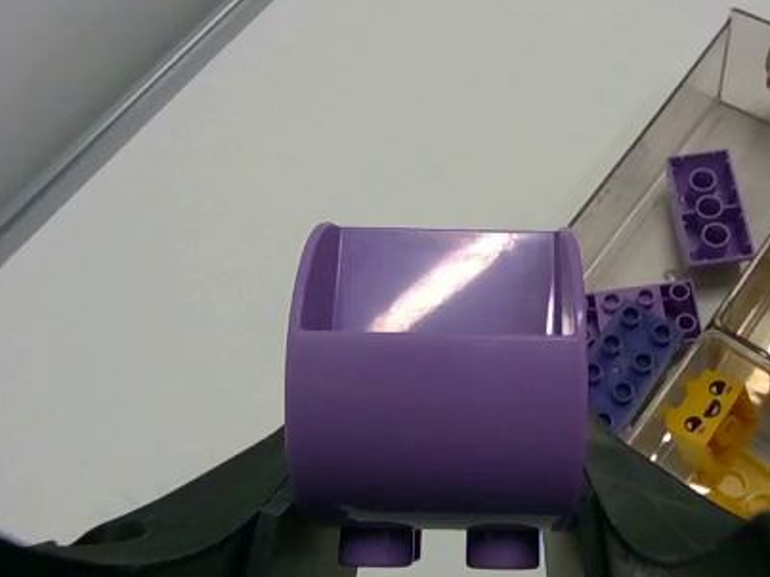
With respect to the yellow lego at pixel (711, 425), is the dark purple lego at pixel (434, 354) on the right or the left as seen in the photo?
left
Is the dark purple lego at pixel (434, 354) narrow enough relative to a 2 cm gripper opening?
no
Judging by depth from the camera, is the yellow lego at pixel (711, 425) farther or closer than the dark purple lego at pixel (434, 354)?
farther
